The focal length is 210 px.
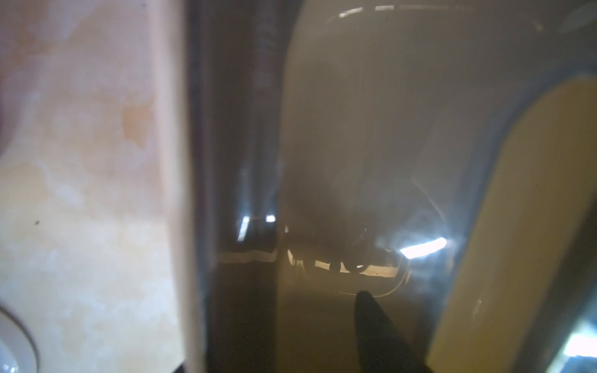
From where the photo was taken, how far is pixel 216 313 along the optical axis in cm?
12.0

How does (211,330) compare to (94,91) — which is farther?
(211,330)

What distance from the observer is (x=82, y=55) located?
0.098 meters

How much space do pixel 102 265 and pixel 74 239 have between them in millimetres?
20

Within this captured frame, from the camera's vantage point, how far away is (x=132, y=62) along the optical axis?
0.329 ft

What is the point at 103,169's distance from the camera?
0.110 meters

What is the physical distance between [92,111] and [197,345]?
5.56 inches

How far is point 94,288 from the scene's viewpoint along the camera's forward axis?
4.92 inches

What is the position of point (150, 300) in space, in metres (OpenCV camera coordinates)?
(-0.093, 0.067, 0.129)

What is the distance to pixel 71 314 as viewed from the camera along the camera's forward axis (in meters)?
0.128

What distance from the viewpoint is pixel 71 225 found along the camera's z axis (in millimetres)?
116

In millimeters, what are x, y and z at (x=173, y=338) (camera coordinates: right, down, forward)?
(-84, 94, 137)

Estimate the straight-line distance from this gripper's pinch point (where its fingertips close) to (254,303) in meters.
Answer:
0.036

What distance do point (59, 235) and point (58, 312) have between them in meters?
0.049

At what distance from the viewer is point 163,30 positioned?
0.098 metres

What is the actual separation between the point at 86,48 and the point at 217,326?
14.8 centimetres

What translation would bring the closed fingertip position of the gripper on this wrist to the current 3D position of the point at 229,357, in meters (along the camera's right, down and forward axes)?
(-0.024, 0.003, -0.026)

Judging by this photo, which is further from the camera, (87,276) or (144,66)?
(87,276)

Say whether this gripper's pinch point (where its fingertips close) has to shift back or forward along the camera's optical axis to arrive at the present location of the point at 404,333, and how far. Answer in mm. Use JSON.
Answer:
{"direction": "forward", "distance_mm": 39}

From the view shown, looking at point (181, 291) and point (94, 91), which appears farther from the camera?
point (181, 291)

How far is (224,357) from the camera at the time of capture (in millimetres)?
65

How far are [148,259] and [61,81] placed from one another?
94mm

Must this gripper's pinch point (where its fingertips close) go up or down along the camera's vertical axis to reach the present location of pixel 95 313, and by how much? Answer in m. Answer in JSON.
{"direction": "down", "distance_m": 0.024}

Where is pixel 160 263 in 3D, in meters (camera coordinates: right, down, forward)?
(-0.084, 0.044, 0.124)

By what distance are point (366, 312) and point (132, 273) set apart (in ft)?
0.435
